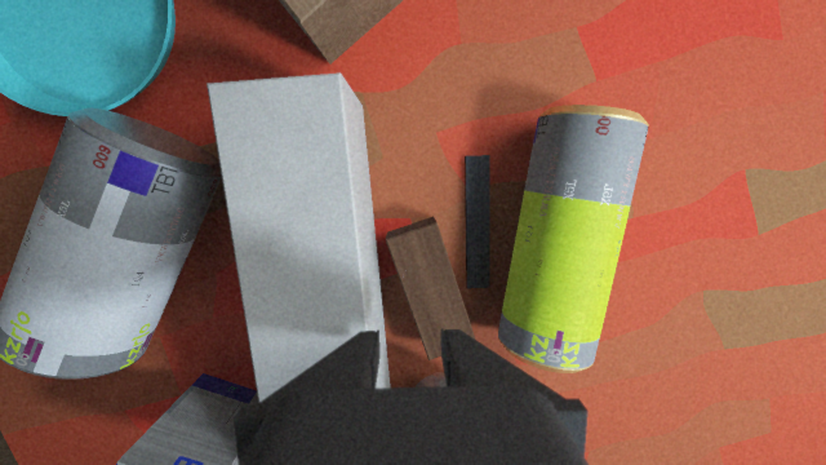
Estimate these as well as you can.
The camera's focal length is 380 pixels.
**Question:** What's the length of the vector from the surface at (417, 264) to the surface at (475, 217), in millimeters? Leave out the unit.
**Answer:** 48

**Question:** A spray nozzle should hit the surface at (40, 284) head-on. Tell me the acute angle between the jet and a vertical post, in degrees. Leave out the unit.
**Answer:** 5

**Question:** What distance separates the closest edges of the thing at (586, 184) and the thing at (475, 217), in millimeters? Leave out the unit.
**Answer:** 12

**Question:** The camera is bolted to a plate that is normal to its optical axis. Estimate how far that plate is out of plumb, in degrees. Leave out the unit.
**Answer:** 80

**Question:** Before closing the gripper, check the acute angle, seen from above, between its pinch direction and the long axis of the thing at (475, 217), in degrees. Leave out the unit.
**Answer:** 89

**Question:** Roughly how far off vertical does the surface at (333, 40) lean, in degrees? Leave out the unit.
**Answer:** 0

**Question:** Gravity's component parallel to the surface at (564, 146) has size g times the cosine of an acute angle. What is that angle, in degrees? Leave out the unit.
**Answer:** 45

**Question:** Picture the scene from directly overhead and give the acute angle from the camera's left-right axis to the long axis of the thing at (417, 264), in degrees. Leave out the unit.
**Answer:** 71

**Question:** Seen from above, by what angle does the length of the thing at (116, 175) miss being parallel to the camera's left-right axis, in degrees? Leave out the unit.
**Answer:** 63

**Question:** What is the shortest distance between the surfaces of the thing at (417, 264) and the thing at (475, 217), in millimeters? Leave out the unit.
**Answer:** 6

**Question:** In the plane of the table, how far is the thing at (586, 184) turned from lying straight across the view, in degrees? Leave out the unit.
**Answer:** 82

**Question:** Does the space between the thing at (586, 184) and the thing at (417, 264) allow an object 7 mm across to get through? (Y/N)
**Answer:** Y

